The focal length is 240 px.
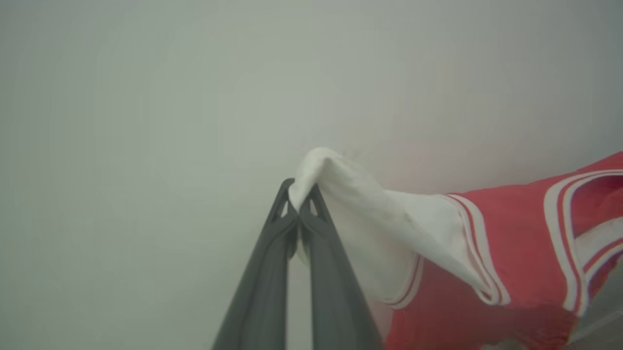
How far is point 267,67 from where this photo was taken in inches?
8.41

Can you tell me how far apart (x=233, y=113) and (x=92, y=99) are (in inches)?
4.74

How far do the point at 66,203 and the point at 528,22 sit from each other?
1.654ft

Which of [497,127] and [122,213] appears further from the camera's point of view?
[497,127]

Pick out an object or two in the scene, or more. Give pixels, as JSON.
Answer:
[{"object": "garment", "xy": [491, 272]}]

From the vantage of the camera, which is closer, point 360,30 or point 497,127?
point 360,30

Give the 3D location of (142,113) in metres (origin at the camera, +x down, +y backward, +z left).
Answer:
(-0.049, -0.207, 0.148)

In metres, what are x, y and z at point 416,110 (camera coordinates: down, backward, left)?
(-0.060, -0.246, -0.111)

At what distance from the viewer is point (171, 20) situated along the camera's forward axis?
7.56 inches

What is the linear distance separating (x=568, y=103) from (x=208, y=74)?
432mm

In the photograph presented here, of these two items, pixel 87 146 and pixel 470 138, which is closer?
pixel 87 146

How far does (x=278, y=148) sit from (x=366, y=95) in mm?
101

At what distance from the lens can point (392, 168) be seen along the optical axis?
25.8 cm

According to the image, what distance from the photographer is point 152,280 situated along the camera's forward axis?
0.250m

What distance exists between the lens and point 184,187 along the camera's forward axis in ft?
0.755

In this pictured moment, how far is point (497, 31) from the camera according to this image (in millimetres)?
237

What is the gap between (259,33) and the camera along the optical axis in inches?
8.08

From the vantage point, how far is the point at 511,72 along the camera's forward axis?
25.2cm
